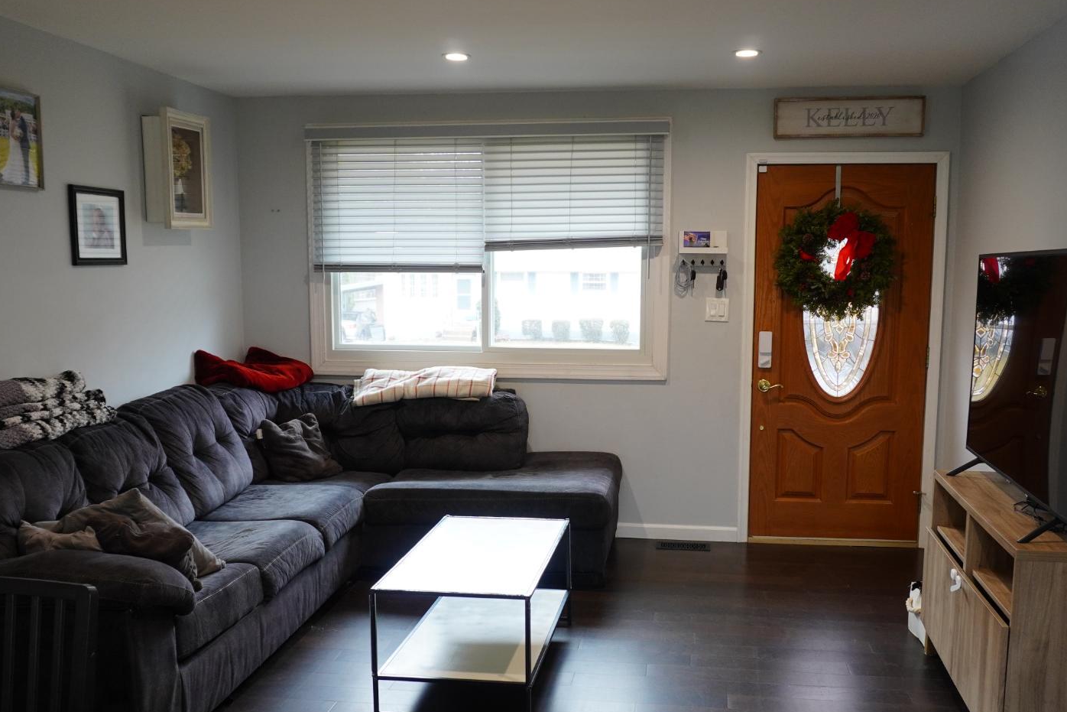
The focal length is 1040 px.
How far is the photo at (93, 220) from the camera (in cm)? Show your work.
Edges: (96, 187), (96, 265)
Actual size ≈ 34.4 cm
Apparent size = 265 − 187 = 78 px
Depth = focal length × actual size ÷ apparent size = 1040 × 34.4 ÷ 78 = 458.7 cm
